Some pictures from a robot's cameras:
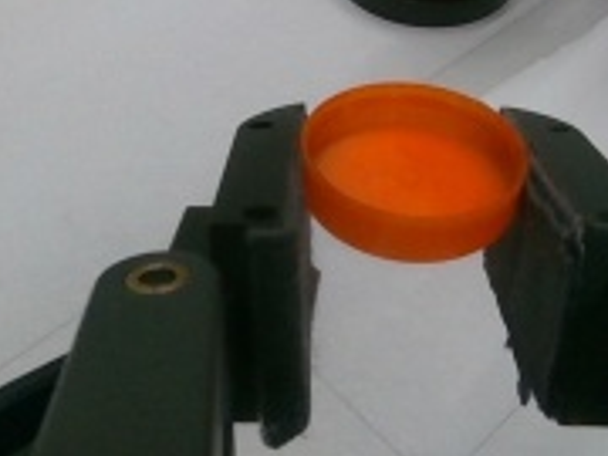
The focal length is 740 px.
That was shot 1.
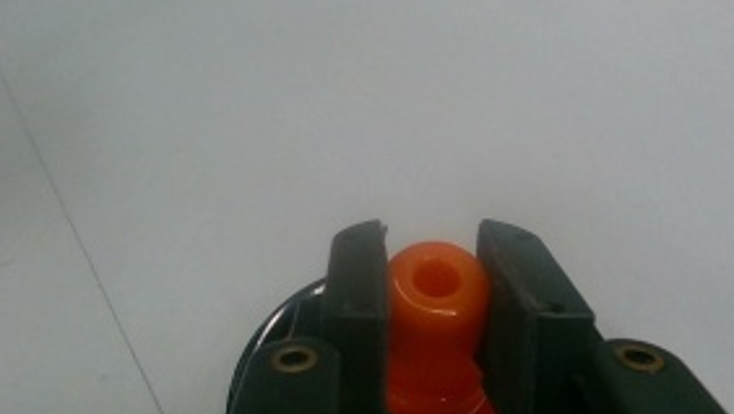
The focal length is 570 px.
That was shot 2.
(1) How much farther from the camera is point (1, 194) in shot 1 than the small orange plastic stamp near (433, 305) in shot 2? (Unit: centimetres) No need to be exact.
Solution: 13 cm.
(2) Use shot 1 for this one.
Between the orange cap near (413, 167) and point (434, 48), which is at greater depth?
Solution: Point (434, 48).
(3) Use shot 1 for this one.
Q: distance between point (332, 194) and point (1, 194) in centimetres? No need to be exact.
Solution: 15 cm.
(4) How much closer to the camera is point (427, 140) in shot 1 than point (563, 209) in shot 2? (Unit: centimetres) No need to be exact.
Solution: 5 cm.
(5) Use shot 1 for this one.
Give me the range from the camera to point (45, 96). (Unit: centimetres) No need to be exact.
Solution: 24 cm.
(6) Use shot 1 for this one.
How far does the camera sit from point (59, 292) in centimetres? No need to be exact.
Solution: 19 cm.
